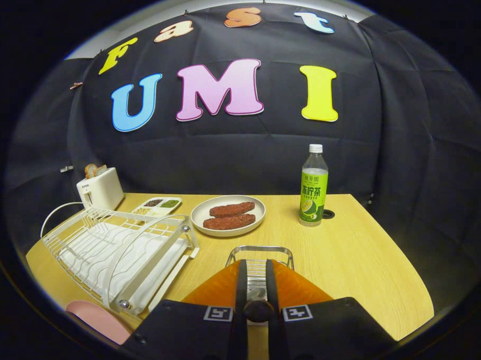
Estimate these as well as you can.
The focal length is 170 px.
From this photo, how wide is the green-labelled bottle?
a. 12.8 centimeters
b. 6.0 centimeters
=> b.
Compute the norm of the vector from the pale dish near (198,214) to the green-labelled bottle near (313,190).
a. 14.4 centimeters
b. 31.3 centimeters
c. 21.2 centimeters
d. 9.8 centimeters
=> b.
Now find how far the table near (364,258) is from the small divided tray near (156,205).
a. 25.6 centimeters
b. 39.8 centimeters
c. 61.8 centimeters
d. 96.1 centimeters
=> c.
